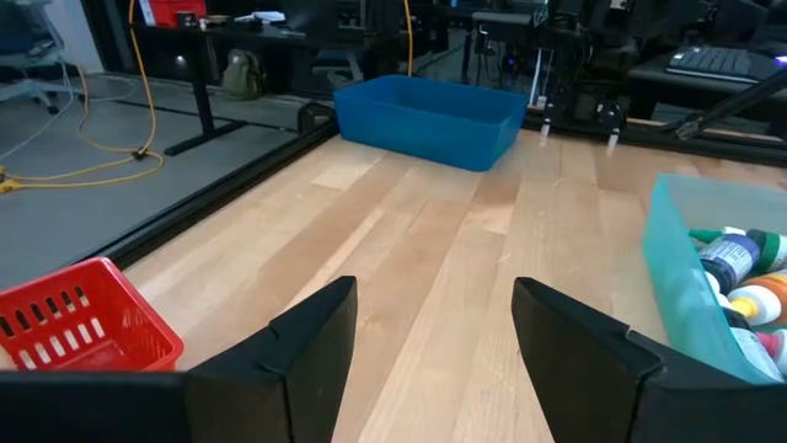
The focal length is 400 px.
left or right to line up w/ the bottle at 731,254?
right

left or right to line up w/ the basket at 80,324?
left

left or right to line up w/ the blue bin at 449,123?
right

How far forward of the tool tip is the blue bin at 449,123, along the tool axis?
43.0 cm

Forward distance along the gripper's axis, fingertips to the bottle at 731,254?
20.5 cm

